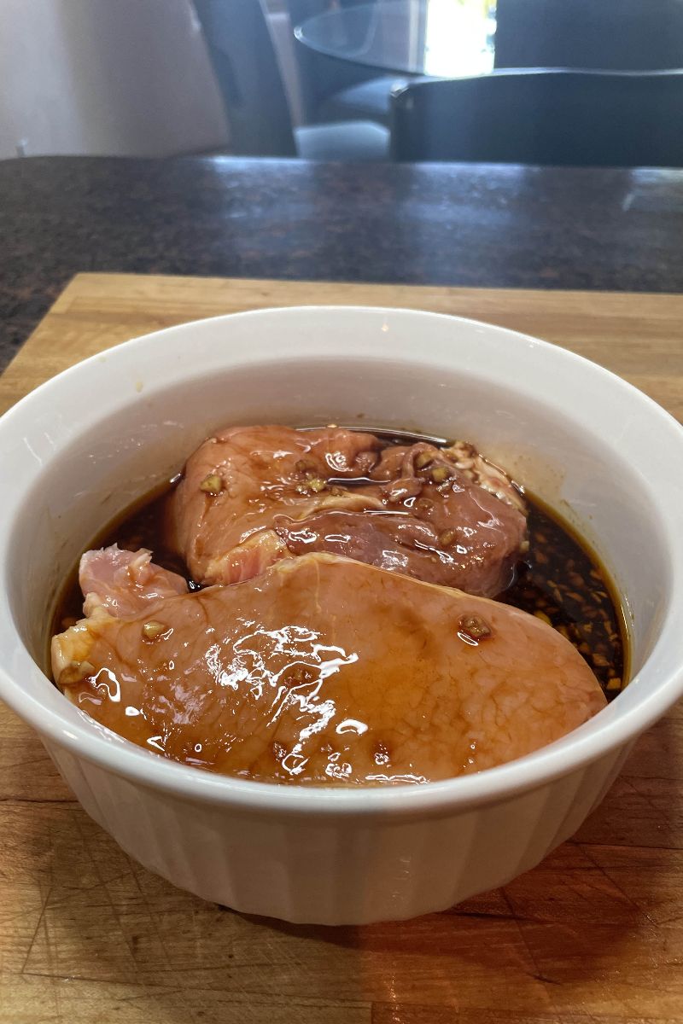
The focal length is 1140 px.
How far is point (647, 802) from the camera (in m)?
0.43
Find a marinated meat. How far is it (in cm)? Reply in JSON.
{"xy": [327, 676], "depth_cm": 38.4}
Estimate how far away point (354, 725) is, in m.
0.37
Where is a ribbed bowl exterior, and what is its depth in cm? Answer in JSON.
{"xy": [334, 848], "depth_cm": 33.6}
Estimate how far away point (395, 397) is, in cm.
55.0
